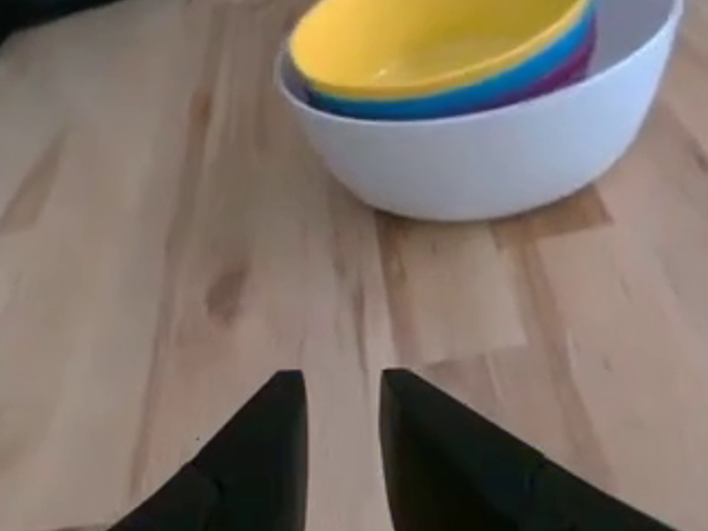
Input: Tell me the along-axis distance from the gripper's tips to the white bowl seen at (514, 127). A rough figure will do.
Output: 16 centimeters
Input: Must the jaws be moved left so they line up with the white bowl seen at (514, 127)?
Output: No
